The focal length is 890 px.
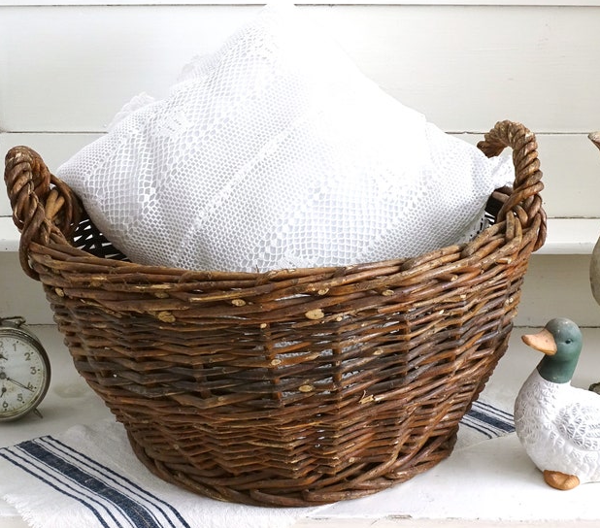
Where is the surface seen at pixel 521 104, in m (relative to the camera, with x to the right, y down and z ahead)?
(0.31, -0.22, 1.24)

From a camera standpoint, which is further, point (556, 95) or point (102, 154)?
point (556, 95)

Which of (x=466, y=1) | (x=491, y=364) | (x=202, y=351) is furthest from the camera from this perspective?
(x=466, y=1)

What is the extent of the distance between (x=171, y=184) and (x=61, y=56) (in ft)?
1.52

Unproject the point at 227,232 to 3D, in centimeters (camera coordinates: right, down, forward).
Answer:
(-7, -3, 83)

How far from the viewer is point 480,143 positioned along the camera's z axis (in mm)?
1050

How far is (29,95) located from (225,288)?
688 millimetres

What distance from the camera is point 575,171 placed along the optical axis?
4.13 feet

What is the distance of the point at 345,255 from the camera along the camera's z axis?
0.82 metres

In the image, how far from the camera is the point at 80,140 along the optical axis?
4.05ft

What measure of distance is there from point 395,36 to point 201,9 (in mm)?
264

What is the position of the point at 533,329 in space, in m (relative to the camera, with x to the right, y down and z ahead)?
(0.33, 0.09, 1.28)

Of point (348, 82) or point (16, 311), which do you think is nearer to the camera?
point (348, 82)

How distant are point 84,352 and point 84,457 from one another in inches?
7.1

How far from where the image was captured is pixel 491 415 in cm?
99

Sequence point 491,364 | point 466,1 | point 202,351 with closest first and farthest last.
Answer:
1. point 202,351
2. point 491,364
3. point 466,1

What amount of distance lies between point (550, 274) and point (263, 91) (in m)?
0.58

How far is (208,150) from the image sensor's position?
855mm

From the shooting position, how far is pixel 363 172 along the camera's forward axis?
0.83 meters

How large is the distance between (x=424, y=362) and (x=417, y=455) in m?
0.13

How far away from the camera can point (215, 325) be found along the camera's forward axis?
2.23 ft

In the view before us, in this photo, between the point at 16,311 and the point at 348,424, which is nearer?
the point at 348,424

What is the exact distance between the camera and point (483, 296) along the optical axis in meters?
0.77
